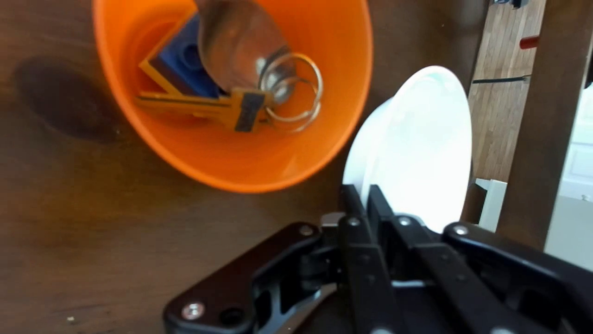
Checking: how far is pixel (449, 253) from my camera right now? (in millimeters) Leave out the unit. 100
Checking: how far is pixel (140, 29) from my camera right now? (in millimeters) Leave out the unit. 142
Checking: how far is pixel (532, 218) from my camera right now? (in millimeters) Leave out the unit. 308
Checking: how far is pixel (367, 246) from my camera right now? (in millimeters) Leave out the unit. 104
